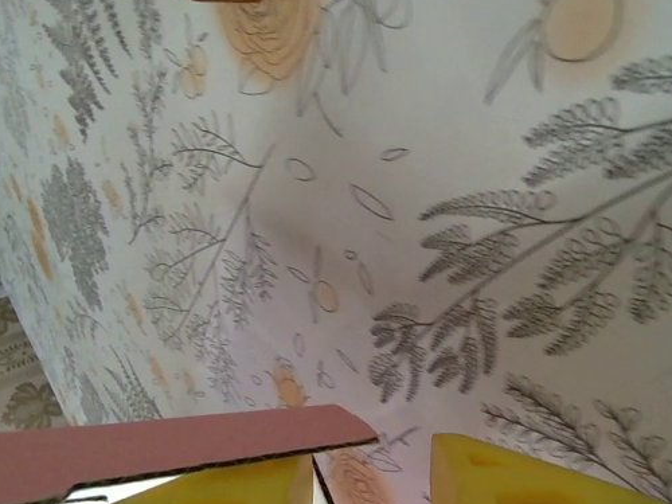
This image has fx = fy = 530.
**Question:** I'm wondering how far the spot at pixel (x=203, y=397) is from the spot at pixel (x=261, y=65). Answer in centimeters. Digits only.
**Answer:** 16.0

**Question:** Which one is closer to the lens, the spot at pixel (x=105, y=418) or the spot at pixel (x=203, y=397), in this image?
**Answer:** spot at pixel (x=203, y=397)

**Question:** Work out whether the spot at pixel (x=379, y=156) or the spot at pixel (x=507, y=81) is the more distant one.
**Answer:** spot at pixel (x=379, y=156)

